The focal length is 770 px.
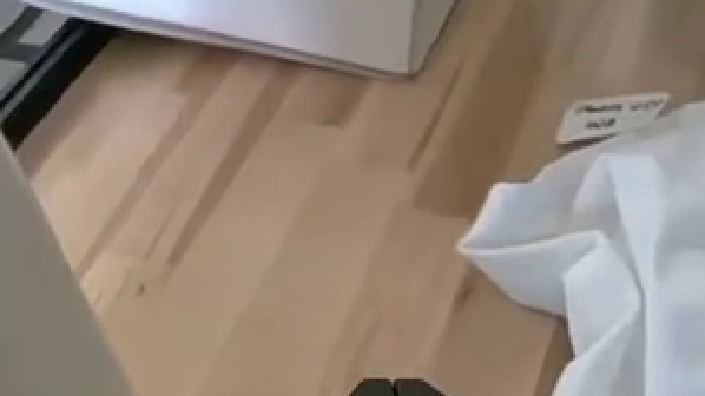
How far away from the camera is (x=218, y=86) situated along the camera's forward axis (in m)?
0.469

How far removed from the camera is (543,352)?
319 millimetres

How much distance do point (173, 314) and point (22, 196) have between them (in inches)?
6.31

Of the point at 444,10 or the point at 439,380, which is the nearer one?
the point at 439,380

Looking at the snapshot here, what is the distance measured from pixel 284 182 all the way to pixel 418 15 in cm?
11.6

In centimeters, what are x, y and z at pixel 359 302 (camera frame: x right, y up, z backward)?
(0.3, -4.8, -34.8)

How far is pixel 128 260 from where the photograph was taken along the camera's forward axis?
38.5 cm

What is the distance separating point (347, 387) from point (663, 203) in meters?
0.145

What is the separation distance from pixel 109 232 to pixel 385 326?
16.0 centimetres

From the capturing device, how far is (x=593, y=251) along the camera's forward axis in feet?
0.982

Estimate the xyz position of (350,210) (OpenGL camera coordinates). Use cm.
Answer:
(-0.1, -0.7, -38.8)

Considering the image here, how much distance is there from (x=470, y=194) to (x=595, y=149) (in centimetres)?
6.3

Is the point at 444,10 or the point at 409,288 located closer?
the point at 409,288

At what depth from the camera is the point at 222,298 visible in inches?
14.21

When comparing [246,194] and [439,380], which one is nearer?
[439,380]

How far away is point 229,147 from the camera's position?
0.431 meters

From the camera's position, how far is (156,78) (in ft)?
1.582

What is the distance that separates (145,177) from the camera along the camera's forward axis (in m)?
0.424

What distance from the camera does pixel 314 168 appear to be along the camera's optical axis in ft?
1.347

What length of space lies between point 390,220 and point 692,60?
0.636 ft

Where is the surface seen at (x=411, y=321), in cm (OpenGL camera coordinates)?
(2.6, -5.6, -33.9)
